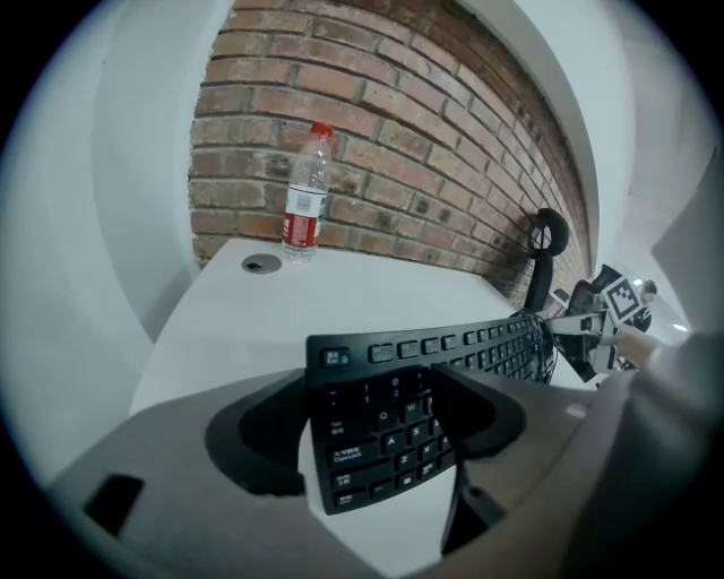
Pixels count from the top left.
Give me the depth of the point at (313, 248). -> 29.3 cm
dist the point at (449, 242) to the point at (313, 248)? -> 38.8 cm
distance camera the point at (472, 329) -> 12.7 cm
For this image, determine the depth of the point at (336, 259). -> 35.0 cm
